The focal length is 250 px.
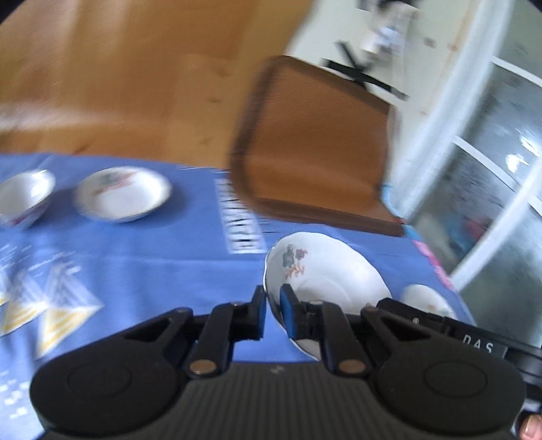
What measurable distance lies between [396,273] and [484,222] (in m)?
0.337

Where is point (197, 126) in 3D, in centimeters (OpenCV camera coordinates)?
(-15.2, -20.0, 43.0)

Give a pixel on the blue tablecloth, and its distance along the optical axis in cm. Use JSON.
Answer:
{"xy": [151, 264], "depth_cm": 22.7}

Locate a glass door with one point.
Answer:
(492, 169)

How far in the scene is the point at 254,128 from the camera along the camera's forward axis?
1.425ft

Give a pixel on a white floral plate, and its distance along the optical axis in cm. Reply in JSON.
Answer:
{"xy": [325, 277], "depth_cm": 19.5}

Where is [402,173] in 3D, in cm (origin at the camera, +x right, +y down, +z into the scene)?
(34.9, -16.4, 63.5)

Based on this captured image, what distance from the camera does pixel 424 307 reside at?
29.2 centimetres

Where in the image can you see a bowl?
(24, 196)

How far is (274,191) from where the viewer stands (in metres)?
0.414

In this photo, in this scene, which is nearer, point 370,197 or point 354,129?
point 354,129

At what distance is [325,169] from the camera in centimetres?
51.9

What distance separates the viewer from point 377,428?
1.44 inches

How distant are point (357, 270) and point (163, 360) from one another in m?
0.172

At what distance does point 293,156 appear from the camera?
1.586 feet

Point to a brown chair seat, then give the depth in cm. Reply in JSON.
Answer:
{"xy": [315, 145], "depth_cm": 48.1}

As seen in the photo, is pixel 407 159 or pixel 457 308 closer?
pixel 457 308

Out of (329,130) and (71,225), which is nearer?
(71,225)

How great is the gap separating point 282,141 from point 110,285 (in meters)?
0.386

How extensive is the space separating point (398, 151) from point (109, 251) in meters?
0.678

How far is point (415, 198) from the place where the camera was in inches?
25.32

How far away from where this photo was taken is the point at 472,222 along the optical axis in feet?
1.589
